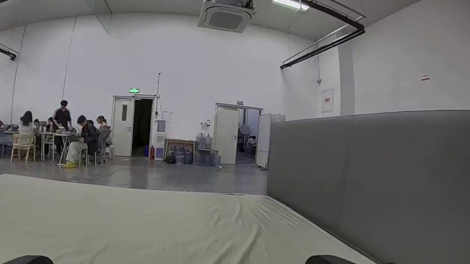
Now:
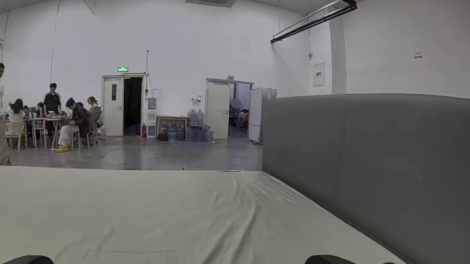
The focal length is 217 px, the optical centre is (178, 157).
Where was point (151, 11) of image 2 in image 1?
[164, 34]
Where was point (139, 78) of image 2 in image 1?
[150, 100]
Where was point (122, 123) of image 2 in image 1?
[131, 144]
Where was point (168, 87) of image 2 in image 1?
[178, 111]
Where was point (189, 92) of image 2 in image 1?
[198, 116]
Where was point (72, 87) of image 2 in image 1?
[82, 105]
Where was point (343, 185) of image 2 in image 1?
[347, 208]
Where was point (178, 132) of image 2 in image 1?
[186, 155]
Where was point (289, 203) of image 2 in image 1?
[292, 227]
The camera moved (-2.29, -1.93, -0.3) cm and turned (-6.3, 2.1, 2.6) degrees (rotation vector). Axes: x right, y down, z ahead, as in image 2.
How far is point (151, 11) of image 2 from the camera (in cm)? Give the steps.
Same point in image 1: (164, 34)
Lens distortion: too large to triangulate
Depth ~ 632.0 cm
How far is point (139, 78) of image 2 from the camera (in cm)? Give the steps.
Same point in image 1: (150, 100)
Lens distortion: small
Corrected for the turn = (150, 100) rotated by (6.3, -2.1, -2.6) degrees = (137, 75)
Disparity in y = 75 - 78 = -3 px, too small to triangulate
Depth ~ 696.2 cm
